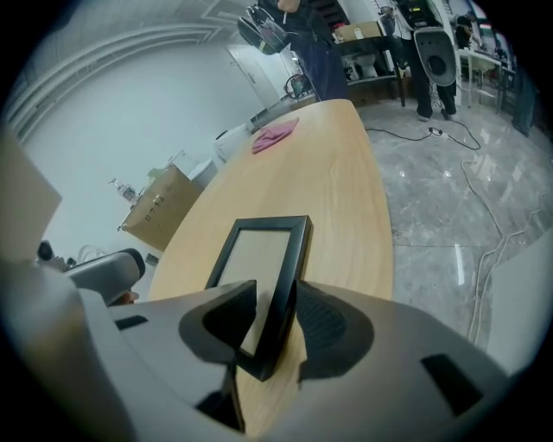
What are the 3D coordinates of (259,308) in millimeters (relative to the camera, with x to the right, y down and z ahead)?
(-15, 84, 106)

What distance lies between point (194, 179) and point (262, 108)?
279.1 centimetres

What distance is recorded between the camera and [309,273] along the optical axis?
0.107 meters

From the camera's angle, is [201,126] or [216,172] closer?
[216,172]

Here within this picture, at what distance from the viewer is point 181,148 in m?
1.346

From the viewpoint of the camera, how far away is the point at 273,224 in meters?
0.149

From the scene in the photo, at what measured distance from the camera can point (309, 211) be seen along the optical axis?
14.6 cm

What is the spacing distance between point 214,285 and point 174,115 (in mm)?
2159

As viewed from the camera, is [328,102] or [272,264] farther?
[328,102]

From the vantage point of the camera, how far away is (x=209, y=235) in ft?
0.749

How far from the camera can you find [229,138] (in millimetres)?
1484

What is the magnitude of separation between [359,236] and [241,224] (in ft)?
0.460

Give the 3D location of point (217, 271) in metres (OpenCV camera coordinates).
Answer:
(-0.072, 0.066, 0.147)

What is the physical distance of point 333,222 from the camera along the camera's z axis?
123 millimetres

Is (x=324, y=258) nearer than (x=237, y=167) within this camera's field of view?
Yes

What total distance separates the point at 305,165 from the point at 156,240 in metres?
0.980

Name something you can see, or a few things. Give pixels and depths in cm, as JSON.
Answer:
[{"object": "table", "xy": [340, 164], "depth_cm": 16.4}]

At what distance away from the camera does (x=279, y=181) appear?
0.211 m
